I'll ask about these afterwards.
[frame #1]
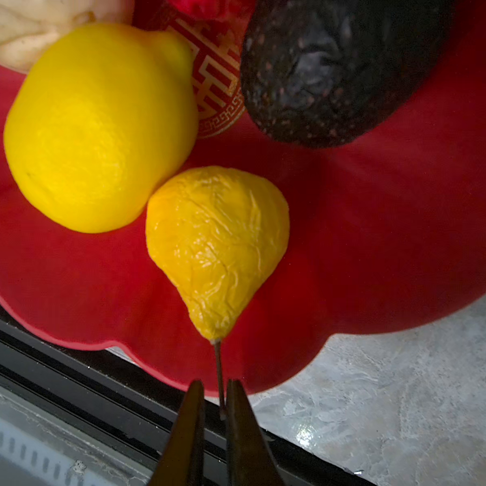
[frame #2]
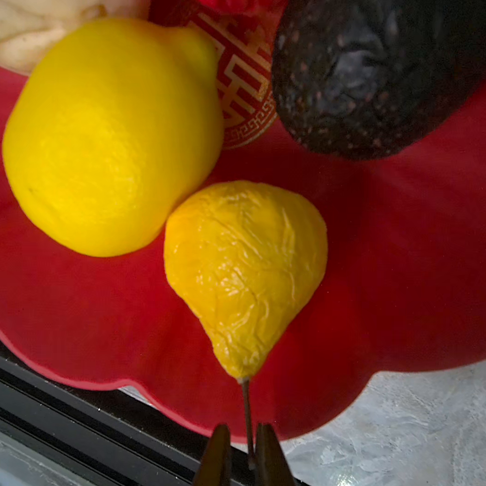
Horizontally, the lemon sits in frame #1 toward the left.
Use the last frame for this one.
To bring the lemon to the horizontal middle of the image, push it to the right.
